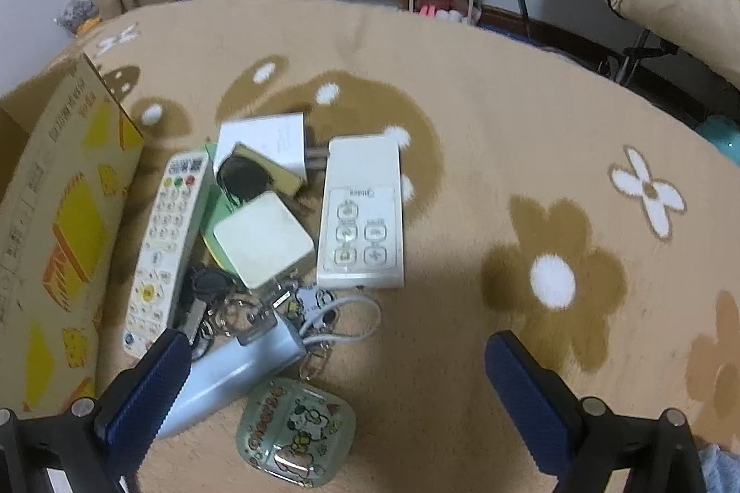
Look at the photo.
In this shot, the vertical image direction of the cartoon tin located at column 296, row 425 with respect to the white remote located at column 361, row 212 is down.
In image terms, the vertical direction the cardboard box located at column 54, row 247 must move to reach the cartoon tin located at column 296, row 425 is down.
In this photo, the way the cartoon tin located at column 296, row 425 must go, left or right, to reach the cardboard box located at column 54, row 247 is left.
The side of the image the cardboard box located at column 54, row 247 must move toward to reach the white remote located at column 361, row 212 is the right.
